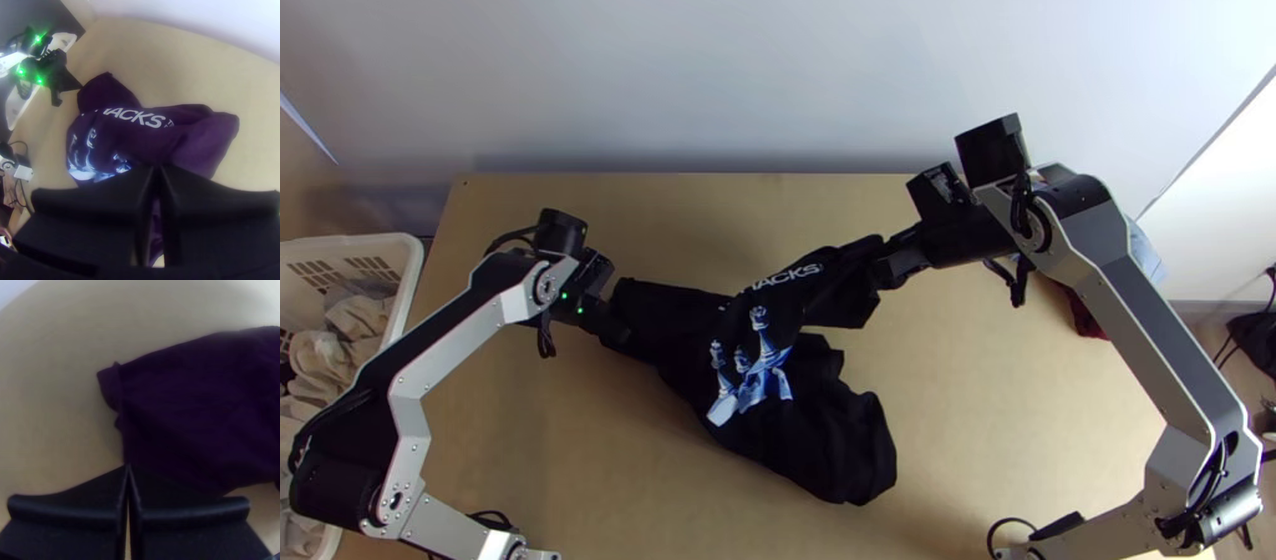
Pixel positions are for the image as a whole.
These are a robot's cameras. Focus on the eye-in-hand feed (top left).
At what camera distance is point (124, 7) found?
2.223 ft

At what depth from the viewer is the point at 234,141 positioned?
0.31 m

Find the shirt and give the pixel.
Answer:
(199, 140)

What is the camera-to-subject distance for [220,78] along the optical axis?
35.7cm

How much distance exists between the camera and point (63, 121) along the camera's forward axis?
0.53 metres

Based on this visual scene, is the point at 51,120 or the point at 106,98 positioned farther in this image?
the point at 51,120

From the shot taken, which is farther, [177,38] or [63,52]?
[177,38]

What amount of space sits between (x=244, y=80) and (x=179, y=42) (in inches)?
8.56

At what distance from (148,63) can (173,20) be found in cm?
29.3

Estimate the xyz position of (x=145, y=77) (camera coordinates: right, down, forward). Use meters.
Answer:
(0.013, -0.162, 0.444)

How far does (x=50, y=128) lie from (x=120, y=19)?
503mm

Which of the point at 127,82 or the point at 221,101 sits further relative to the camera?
the point at 127,82

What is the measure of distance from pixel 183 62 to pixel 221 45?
113mm

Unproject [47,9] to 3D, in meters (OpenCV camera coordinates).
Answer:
(-0.883, -1.112, 1.109)

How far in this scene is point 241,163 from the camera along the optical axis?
0.963 feet

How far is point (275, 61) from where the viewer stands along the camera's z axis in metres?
0.39

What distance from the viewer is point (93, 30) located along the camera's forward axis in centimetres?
65.0

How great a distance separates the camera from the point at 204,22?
0.47m
